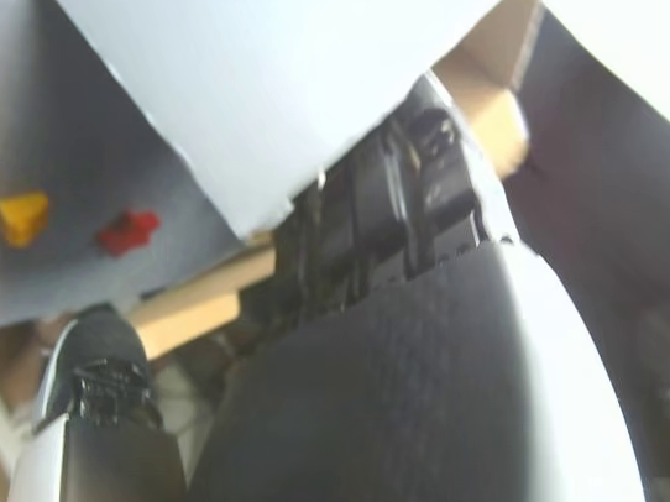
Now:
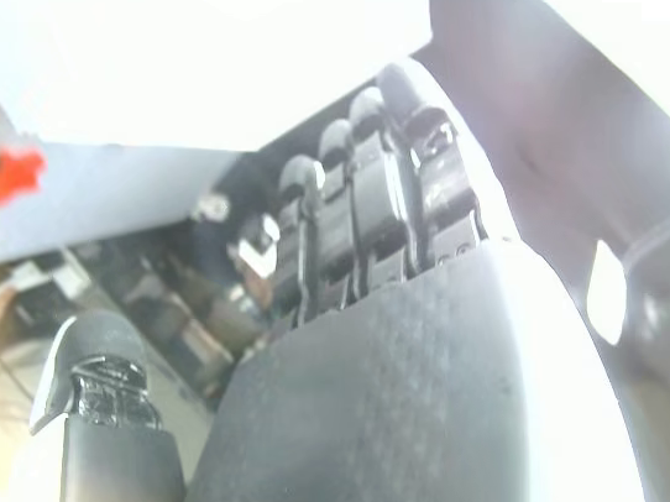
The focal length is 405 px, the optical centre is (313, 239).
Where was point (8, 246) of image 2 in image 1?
[110, 291]
